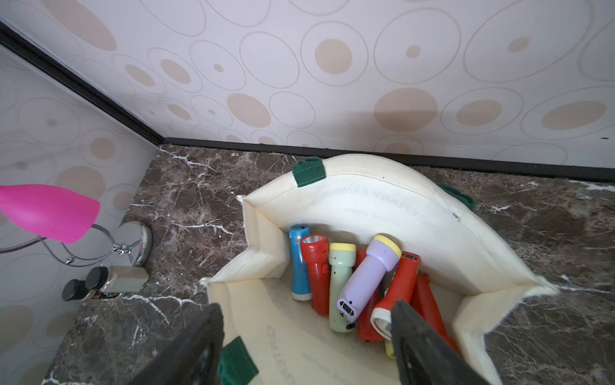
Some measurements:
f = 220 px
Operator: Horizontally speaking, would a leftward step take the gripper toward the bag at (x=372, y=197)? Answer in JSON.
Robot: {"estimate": false}
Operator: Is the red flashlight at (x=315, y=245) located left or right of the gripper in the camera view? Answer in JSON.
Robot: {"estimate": "right"}
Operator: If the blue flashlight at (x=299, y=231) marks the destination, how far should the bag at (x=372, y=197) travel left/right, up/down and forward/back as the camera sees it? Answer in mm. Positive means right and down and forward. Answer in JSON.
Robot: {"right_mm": -97, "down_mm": 58, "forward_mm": 96}
